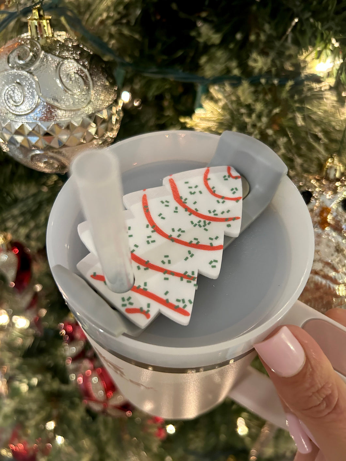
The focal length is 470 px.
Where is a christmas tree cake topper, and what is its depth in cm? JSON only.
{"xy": [171, 242], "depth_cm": 18.7}
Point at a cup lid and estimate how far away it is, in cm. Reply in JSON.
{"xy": [243, 269], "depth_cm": 18.9}
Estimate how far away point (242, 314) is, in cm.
17.8
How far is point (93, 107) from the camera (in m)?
0.229
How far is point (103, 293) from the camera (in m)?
0.171
